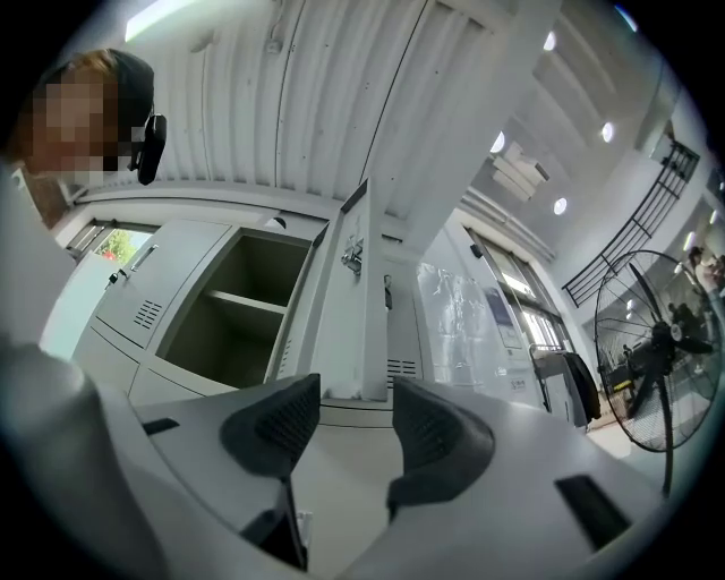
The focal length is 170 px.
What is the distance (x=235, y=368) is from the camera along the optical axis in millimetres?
459

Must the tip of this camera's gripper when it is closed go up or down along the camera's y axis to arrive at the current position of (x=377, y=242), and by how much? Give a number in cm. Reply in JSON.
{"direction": "up", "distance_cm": 10.0}

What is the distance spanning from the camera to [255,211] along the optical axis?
1179mm

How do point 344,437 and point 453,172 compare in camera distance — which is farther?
point 453,172

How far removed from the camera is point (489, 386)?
456mm

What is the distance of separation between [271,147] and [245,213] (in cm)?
56.6

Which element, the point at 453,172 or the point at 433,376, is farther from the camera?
the point at 453,172

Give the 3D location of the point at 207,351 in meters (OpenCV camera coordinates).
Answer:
(-0.439, 0.167, 0.381)

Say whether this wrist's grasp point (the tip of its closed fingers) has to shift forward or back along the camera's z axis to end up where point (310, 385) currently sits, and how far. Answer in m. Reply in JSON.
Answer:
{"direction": "back", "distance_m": 0.019}

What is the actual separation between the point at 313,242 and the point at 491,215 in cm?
439.3

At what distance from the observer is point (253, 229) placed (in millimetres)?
457

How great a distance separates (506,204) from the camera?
9.589 feet

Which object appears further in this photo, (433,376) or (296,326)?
(433,376)

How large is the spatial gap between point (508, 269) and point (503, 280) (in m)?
1.036

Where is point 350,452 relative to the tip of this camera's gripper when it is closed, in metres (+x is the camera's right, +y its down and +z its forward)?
(-0.008, 0.207, 0.112)

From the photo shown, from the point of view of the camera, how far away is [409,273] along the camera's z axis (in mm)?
532

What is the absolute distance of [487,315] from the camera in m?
0.667

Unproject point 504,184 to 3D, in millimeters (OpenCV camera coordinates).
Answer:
(3222, -2447, 2710)

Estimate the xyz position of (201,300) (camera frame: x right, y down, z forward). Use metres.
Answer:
(-0.393, 0.017, 0.332)

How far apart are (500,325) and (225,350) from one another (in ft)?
6.016

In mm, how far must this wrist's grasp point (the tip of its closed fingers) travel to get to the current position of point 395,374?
264

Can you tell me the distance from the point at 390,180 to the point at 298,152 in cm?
76.2

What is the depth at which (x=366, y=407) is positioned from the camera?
27.7cm

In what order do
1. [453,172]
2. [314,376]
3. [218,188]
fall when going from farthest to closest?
[218,188], [453,172], [314,376]

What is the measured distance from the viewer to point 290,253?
515mm

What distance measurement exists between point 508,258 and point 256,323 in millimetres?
4897

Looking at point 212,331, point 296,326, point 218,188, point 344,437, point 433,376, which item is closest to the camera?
point 344,437
